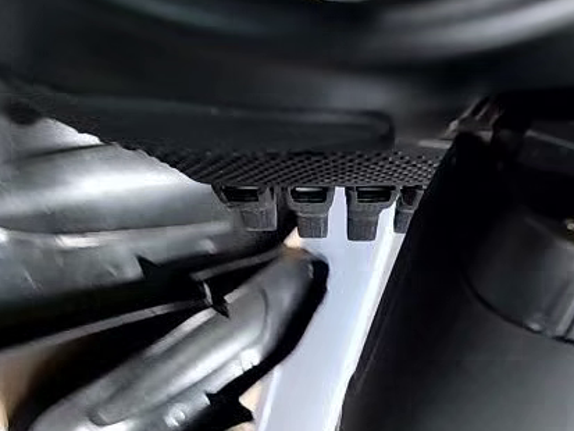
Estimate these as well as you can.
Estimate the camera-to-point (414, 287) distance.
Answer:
About 58 mm.
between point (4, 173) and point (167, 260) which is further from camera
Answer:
Point (167, 260).
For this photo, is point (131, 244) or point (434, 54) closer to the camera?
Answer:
Point (434, 54).
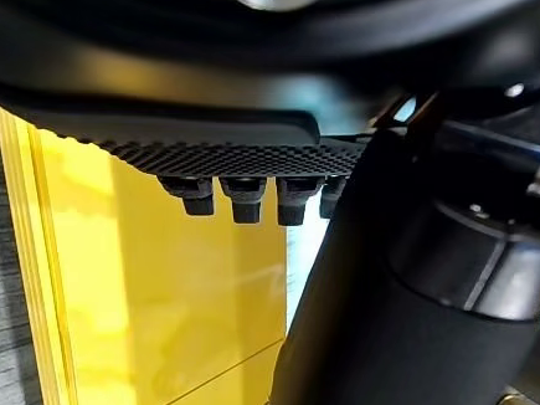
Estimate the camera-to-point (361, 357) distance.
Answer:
About 58 mm.
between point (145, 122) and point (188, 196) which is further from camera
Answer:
Point (188, 196).
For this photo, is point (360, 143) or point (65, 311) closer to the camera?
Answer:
Point (360, 143).
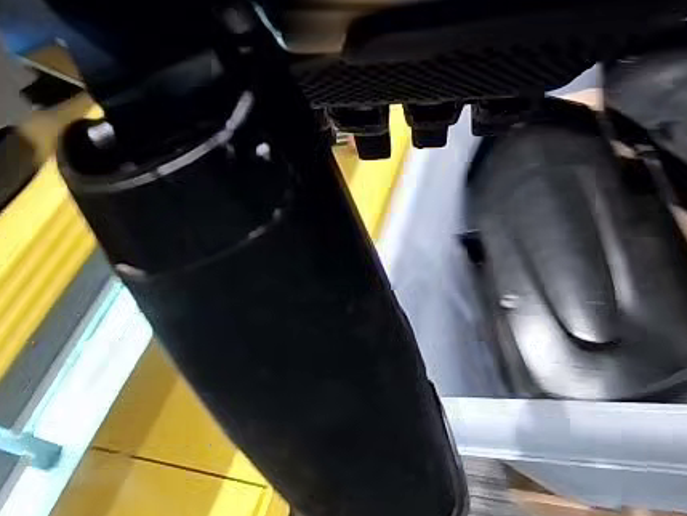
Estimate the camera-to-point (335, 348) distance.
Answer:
About 69 mm.
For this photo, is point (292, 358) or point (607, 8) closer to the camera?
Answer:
Point (607, 8).
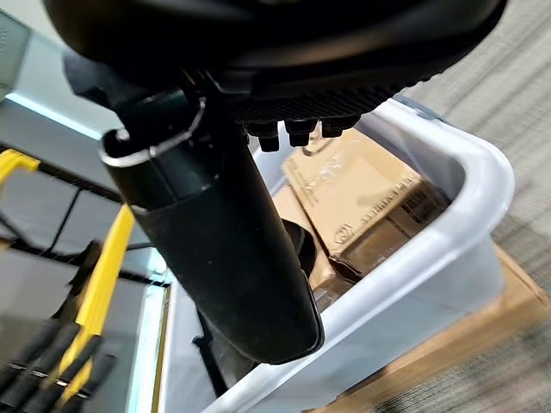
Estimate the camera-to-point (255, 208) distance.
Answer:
About 71 mm.
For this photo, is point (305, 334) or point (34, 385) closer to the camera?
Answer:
Point (305, 334).
